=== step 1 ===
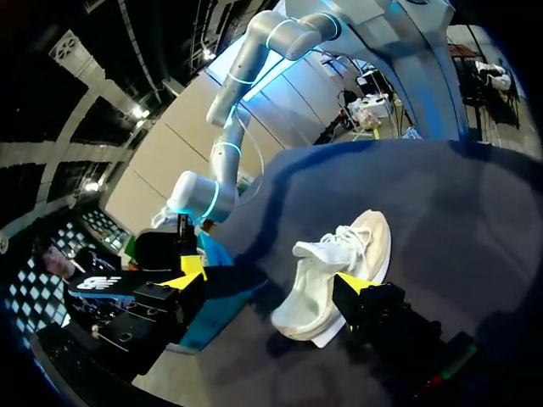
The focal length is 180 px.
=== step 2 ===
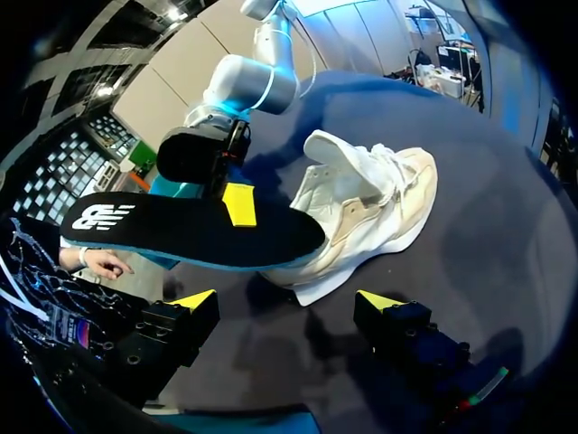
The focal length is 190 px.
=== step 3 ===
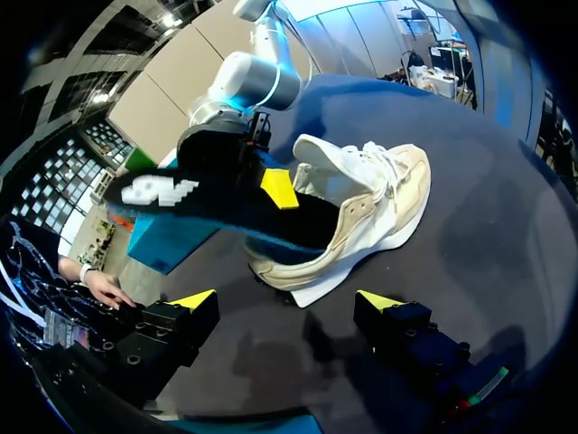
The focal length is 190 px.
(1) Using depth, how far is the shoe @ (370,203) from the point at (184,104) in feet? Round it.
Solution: Around 8 ft
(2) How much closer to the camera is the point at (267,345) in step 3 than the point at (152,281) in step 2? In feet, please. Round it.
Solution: 6 ft
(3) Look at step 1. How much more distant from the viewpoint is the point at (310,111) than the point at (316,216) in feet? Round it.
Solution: Around 6 ft
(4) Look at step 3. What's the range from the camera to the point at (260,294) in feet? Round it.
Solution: Around 1 ft
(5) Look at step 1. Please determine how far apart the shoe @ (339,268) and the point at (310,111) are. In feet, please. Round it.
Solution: Around 9 ft
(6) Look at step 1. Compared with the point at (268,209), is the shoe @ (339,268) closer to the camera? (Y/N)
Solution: Y
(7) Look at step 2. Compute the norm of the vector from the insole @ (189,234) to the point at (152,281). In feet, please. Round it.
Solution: Around 9 ft
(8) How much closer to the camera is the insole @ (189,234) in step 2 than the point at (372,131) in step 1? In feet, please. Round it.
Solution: 6 ft
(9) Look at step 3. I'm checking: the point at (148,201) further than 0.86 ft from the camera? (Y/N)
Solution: N
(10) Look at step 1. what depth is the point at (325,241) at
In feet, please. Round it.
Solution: Around 1 ft
